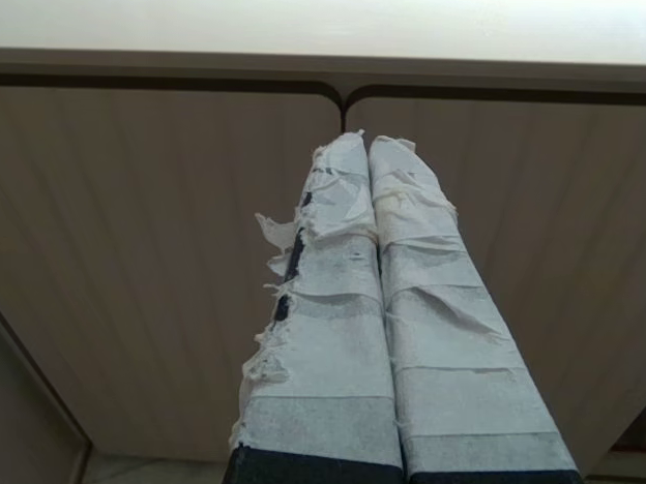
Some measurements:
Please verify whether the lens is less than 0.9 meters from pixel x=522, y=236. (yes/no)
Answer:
Yes
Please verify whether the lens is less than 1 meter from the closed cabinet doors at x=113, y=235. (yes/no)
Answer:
Yes
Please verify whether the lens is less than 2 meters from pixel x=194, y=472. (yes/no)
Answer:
Yes
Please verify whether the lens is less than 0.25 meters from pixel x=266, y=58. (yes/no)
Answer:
No
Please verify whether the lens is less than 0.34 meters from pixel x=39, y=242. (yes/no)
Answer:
No
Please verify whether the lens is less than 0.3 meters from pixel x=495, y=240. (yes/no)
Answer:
No
